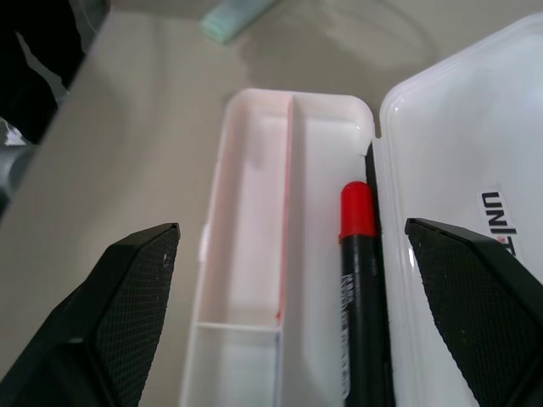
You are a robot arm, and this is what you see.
The Euclidean distance from pixel (411,178) to the green marker located at (239,17) measures 0.187 m.
The Euclidean distance from pixel (104,28) to pixel (404,272) measures 0.285 m.
The Euclidean distance from pixel (288,52) to pixel (402,198) measures 0.139 m.
The Euclidean distance from pixel (279,29) to pixel (380,339) measures 0.222 m.
Ranking pixel (380,339) and the green marker located at (239,17) by depth, the farther comes out as the green marker located at (239,17).
In this image, the depth of pixel (402,198) is roughly 0.163 m.
Looking at pixel (411,178) and pixel (279,29), the one further back is pixel (279,29).
